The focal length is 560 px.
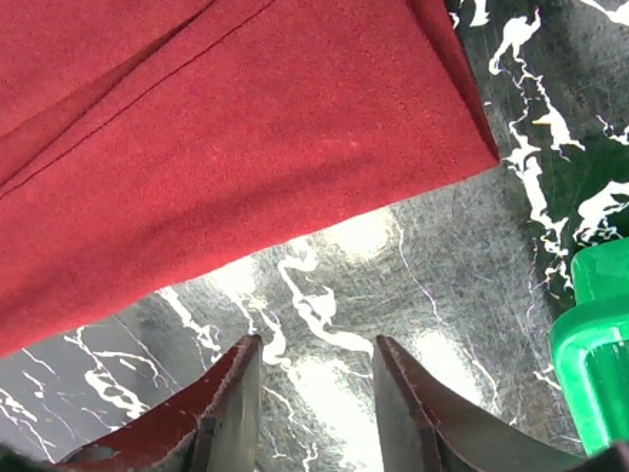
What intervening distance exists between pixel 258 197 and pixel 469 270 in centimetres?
10.1

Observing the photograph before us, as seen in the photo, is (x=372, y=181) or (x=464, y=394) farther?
(x=464, y=394)

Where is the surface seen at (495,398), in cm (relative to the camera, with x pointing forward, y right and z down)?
(29.9, 9.9, 8.9)

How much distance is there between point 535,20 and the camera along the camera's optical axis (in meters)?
0.192

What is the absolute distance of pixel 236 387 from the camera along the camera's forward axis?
0.105 metres

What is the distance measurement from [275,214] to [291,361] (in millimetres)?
102

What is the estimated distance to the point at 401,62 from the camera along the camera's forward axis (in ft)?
0.673

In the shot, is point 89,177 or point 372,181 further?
point 89,177

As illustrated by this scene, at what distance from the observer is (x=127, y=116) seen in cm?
23.9

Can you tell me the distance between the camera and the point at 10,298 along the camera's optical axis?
0.320 metres

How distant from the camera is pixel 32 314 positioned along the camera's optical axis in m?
0.323

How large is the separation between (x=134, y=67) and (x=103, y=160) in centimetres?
4.8

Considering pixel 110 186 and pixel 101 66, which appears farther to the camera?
pixel 110 186

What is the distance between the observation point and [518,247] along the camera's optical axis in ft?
0.797

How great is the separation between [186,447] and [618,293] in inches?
7.14

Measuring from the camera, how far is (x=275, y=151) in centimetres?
23.6

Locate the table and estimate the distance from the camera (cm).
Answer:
[353,241], 25.9 cm

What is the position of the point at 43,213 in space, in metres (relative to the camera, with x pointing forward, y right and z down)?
(0.280, -0.135, -0.011)
